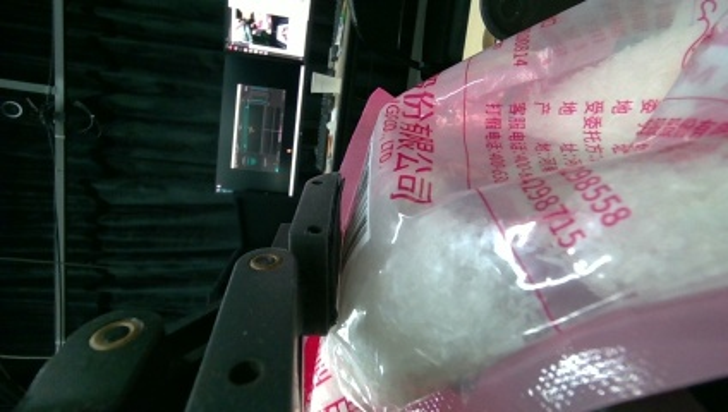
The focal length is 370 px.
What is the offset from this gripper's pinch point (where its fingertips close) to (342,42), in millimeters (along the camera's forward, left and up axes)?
(1296, 91, 624)

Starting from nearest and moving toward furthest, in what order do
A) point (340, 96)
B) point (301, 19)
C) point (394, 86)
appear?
point (340, 96)
point (301, 19)
point (394, 86)

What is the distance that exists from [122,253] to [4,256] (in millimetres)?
635

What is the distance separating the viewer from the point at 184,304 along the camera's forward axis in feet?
7.224

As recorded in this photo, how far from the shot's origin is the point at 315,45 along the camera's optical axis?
1741 millimetres

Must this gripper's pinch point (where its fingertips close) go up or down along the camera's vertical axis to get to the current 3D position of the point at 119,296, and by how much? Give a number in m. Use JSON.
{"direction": "down", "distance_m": 0.524}

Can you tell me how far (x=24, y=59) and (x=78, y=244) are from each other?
0.993 metres

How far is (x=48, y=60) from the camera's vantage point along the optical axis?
190.0 centimetres

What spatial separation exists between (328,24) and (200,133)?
911mm

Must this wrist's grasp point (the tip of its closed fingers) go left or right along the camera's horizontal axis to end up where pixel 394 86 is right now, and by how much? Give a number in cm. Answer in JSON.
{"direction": "right", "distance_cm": 15.1}

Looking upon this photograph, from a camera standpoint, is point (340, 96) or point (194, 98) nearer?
point (340, 96)

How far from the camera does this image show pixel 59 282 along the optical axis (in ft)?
6.935

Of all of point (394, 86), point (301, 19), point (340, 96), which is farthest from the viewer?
point (394, 86)

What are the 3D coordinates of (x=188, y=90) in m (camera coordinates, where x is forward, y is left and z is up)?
(1.990, 0.944, 0.624)

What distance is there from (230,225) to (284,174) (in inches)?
22.84

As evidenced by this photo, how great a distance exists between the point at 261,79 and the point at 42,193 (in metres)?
1.421

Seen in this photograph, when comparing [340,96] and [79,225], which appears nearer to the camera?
[340,96]

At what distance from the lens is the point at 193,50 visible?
6.410 ft

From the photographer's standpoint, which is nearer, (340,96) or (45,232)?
(340,96)

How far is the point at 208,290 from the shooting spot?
2198 mm

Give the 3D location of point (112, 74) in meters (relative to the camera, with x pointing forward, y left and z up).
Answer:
(1.939, 1.320, 0.691)

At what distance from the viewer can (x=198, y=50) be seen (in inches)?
76.95

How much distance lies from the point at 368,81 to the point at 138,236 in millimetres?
1556

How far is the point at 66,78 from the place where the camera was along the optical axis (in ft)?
6.295

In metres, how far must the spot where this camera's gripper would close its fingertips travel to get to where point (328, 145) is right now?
1.378

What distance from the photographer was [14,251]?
2074mm

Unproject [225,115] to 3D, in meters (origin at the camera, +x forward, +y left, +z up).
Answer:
(1.733, 0.644, 0.422)
